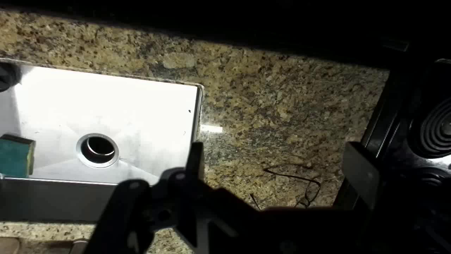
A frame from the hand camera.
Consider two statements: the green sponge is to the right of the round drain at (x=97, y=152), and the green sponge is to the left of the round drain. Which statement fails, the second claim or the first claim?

the first claim

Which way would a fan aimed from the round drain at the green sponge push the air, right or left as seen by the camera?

left

